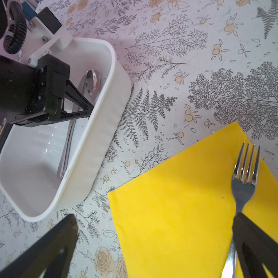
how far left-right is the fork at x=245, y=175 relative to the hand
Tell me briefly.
My estimate is 10 centimeters to the right.

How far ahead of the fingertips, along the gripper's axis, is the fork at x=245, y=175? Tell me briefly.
Approximately 7 centimeters.

